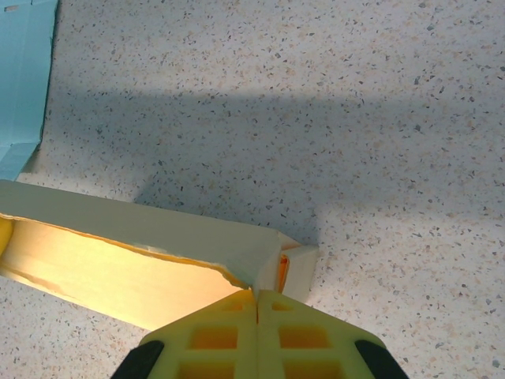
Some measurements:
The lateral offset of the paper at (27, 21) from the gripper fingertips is 234mm to the left.
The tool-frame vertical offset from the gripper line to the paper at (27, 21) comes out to 90mm up.
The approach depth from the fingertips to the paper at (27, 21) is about 288mm.
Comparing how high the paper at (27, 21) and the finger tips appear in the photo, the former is higher.
